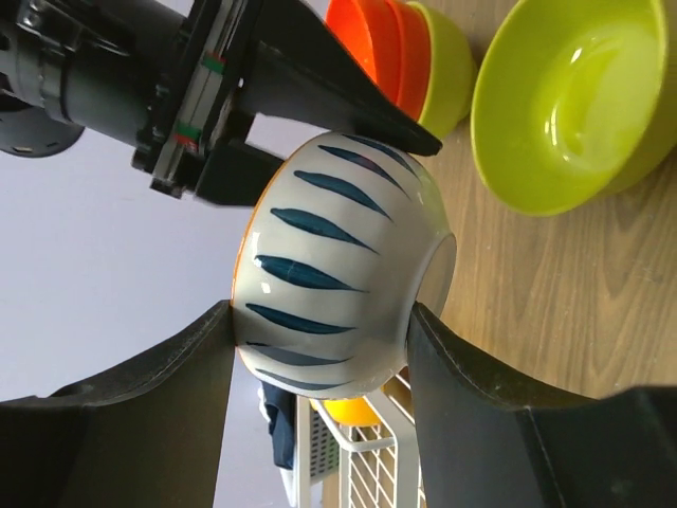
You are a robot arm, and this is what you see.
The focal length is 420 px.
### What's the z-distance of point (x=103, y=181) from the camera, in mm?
620 mm

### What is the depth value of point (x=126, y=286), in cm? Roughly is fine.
67 cm

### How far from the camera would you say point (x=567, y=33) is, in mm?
217 mm

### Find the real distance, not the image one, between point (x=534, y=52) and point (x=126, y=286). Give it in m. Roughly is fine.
0.65 m

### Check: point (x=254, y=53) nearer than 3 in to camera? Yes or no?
no

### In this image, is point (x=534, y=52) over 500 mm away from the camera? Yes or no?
no

